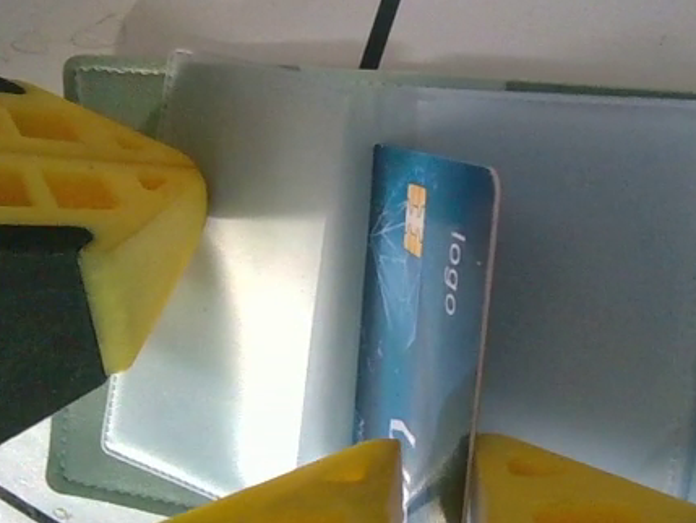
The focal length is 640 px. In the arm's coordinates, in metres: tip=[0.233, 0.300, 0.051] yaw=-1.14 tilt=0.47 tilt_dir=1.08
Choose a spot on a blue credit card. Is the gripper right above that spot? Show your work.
Blue credit card: at (429, 302)
Where the gripper would land: (437, 465)
Offset right in the picture ≈ -0.003 m
Offset up in the picture ≈ 0.023 m
Picture right, in the arm's axes = (cos(yaw), sin(yaw)) = (cos(-1.14), sin(-1.14)) = (0.418, -0.909)
Picture up, in the arm's axes = (-sin(yaw), cos(yaw)) = (0.909, 0.418)
Move = offset right × picture right + offset up × picture up = -0.003 × (0.418, -0.909) + 0.023 × (0.909, 0.418) = (0.020, 0.012) m
Target = tip + move = (0.233, 0.300) + (0.020, 0.012) = (0.253, 0.312) m
Length of the move = √(0.020² + 0.012²) = 0.023 m
Lined up (within 0.02 m)? 0.023 ≥ 0.02, so no
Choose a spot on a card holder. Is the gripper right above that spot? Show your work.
Card holder: at (640, 307)
Where the gripper would land: (437, 465)
Offset right in the picture ≈ 0.028 m
Offset up in the picture ≈ 0.019 m
Picture right, in the arm's axes = (cos(yaw), sin(yaw)) = (cos(-1.14), sin(-1.14)) = (0.418, -0.909)
Picture up, in the arm's axes = (-sin(yaw), cos(yaw)) = (0.909, 0.418)
Move = offset right × picture right + offset up × picture up = 0.028 × (0.418, -0.909) + 0.019 × (0.909, 0.418) = (0.029, -0.018) m
Target = tip + move = (0.233, 0.300) + (0.029, -0.018) = (0.262, 0.282) m
Length of the move = √(0.029² + (-0.018)²) = 0.034 m
Lined up (within 0.02 m)? 0.034 ≥ 0.02, so no
